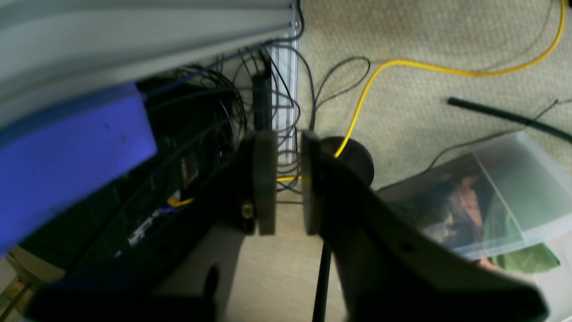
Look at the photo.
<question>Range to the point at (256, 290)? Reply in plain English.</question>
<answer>Measured from the camera, the point at (256, 290) is 1246 millimetres away.</answer>
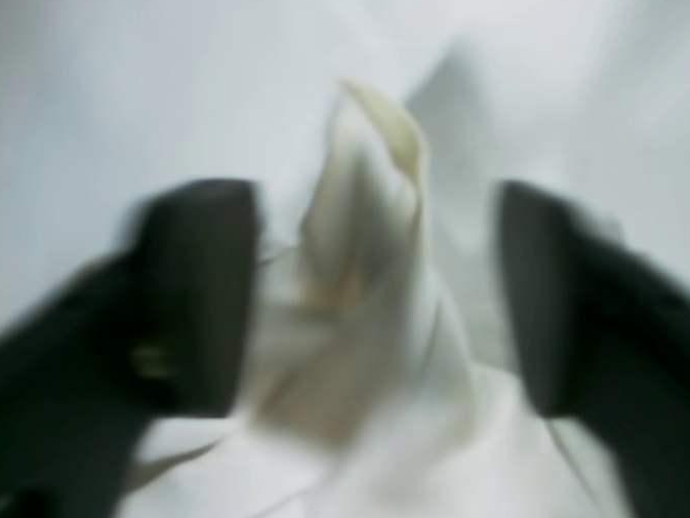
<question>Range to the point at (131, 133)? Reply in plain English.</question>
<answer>Measured from the camera, the point at (131, 133) is 238 millimetres away.</answer>
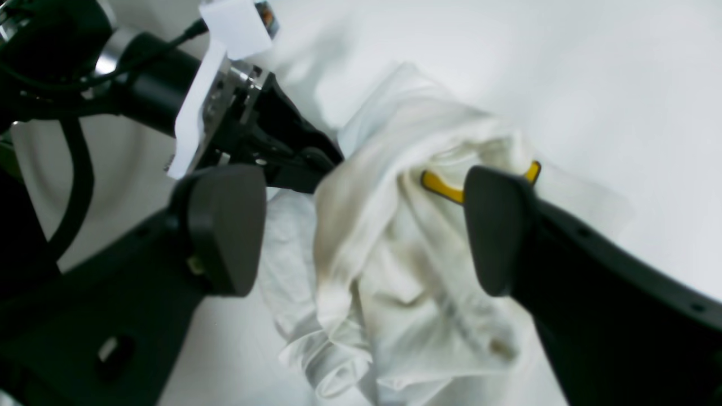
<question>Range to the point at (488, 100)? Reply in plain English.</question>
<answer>Measured from the camera, the point at (488, 100) is 290 millimetres away.</answer>
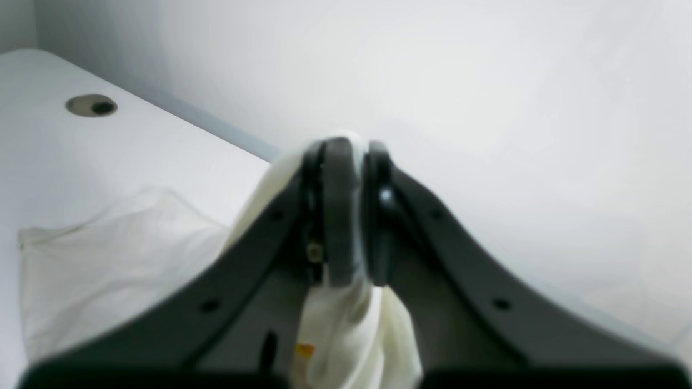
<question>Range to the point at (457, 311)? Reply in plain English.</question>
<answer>Measured from the camera, the point at (457, 311) is 63 millimetres away.</answer>
